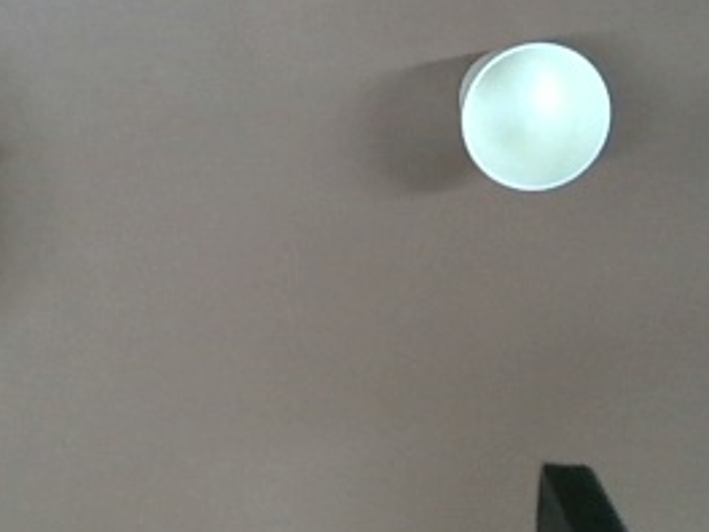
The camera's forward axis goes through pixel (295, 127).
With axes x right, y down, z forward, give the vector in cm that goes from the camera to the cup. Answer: 12.6, -1.3, 54.8
